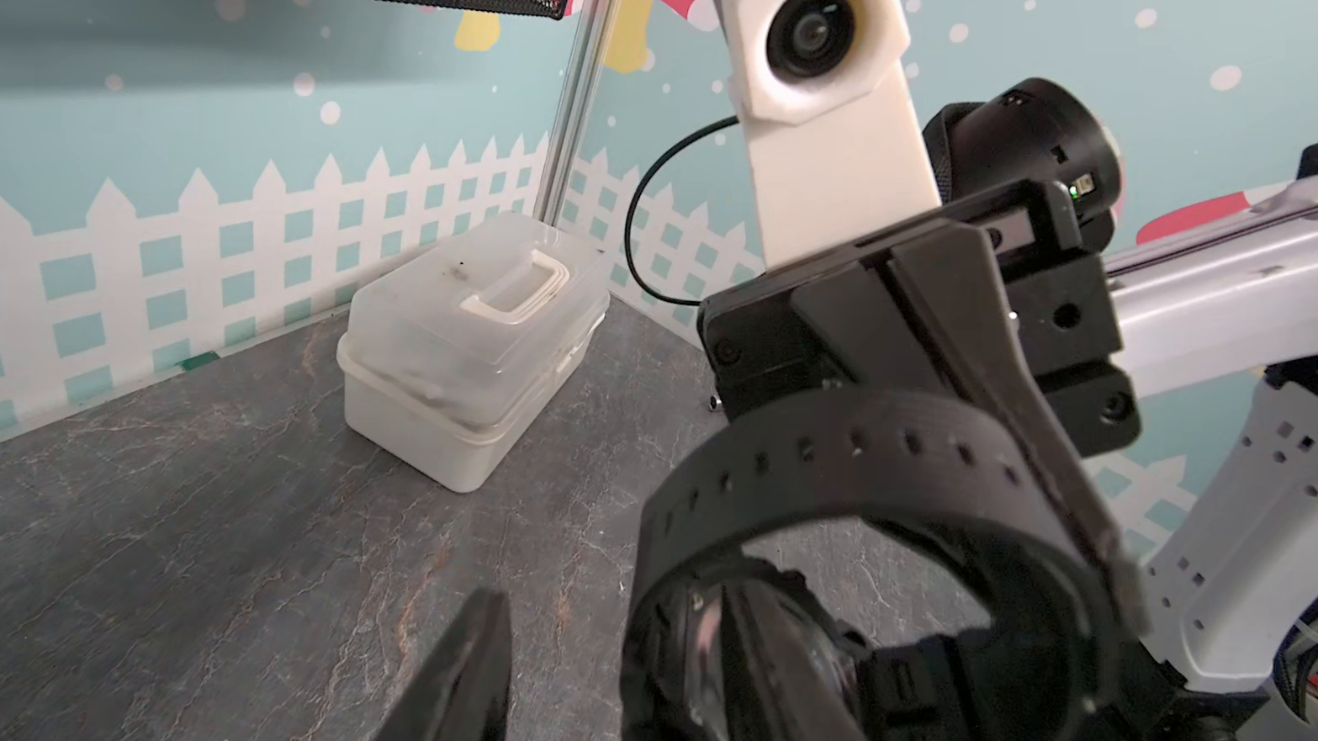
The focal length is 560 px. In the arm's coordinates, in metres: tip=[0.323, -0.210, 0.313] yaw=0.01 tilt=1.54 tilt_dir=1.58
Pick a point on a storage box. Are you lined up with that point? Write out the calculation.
Storage box: at (468, 335)
Going straight down, the gripper lands at: (608, 619)
Error right in the image ≈ -0.070 m
Error up in the image ≈ 0.317 m
Image right, in the arm's axes = (cos(yaw), sin(yaw)) = (cos(0.01), sin(0.01)) = (1.000, 0.010)
Image up, in the arm's axes = (-sin(yaw), cos(yaw)) = (-0.010, 1.000)
Move = error right * image right + error up * image up = -0.070 * (1.000, 0.010) + 0.317 * (-0.010, 1.000) = (-0.073, 0.316) m
Goal = tip + move = (0.323, -0.210) + (-0.073, 0.316) = (0.250, 0.106) m
Distance to move = sqrt((-0.073)^2 + 0.316^2) = 0.324 m
Lined up (within 0.02 m)? 0.324 >= 0.02, so no
